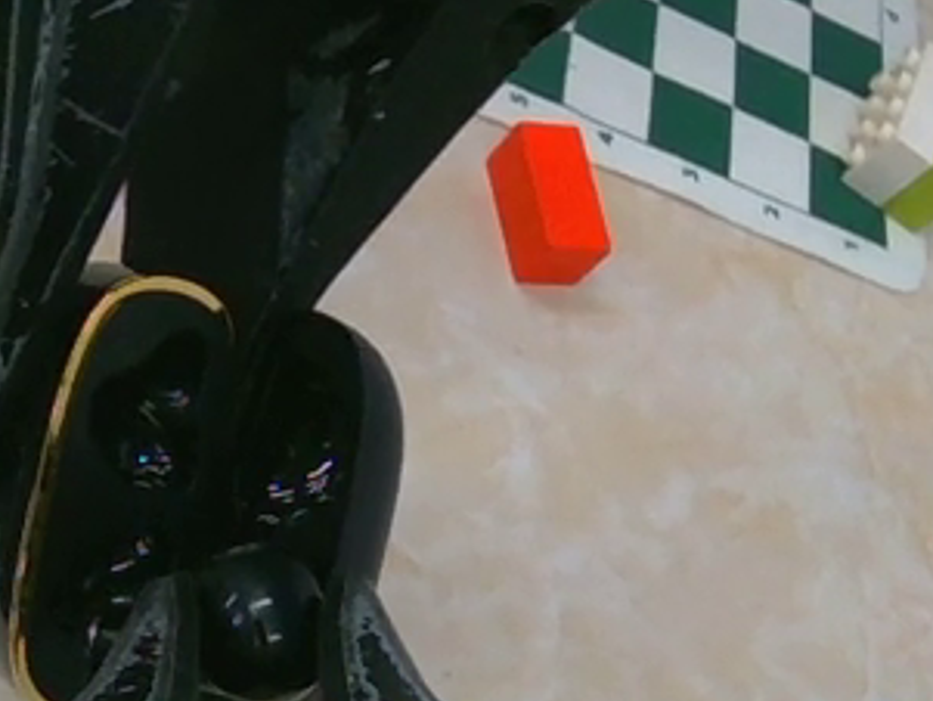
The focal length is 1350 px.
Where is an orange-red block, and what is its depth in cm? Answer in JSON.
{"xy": [540, 162], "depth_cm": 45.4}
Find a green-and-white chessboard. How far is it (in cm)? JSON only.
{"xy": [714, 63], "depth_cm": 54.0}
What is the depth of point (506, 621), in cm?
41.0
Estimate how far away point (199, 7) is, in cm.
13.4
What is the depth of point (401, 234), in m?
0.453
